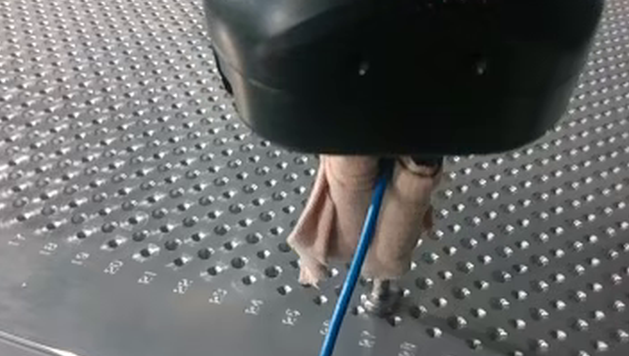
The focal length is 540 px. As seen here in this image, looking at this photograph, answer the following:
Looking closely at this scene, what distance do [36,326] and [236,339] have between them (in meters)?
0.10

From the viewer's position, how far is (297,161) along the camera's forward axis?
375mm

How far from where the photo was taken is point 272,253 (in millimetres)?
304

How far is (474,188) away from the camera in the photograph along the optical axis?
35.4cm

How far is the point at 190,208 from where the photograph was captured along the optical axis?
331 millimetres

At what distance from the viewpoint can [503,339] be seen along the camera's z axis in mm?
263

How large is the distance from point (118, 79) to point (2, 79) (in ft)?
0.28

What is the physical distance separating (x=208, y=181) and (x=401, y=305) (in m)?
0.15

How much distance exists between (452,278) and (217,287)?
5.00 inches

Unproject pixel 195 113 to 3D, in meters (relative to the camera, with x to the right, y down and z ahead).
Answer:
(-0.088, -0.048, 0.414)

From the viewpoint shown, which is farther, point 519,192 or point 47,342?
point 519,192

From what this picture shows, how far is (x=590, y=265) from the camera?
302 millimetres

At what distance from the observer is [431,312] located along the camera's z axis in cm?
27.4

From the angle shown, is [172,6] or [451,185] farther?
[172,6]

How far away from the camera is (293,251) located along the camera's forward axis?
30.6cm

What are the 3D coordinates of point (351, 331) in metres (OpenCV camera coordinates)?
(0.018, 0.076, 0.263)

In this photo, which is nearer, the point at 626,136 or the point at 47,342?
the point at 47,342

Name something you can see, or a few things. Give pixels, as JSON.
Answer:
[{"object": "blue cable", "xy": [351, 271]}]
